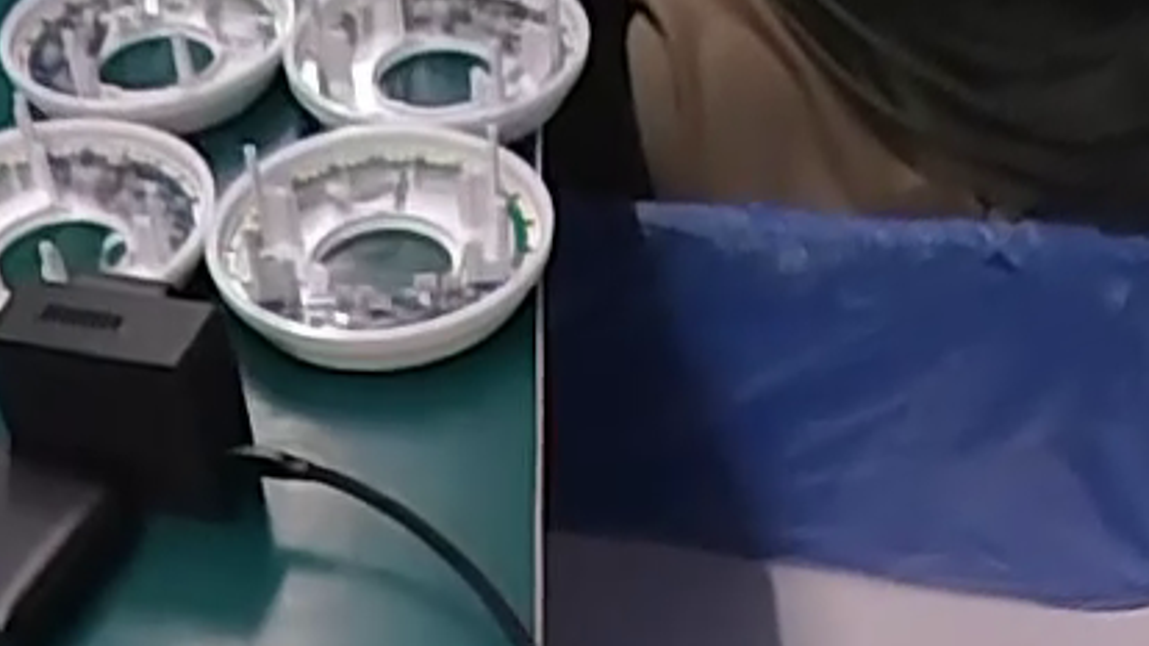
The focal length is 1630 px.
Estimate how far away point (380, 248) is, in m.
0.632
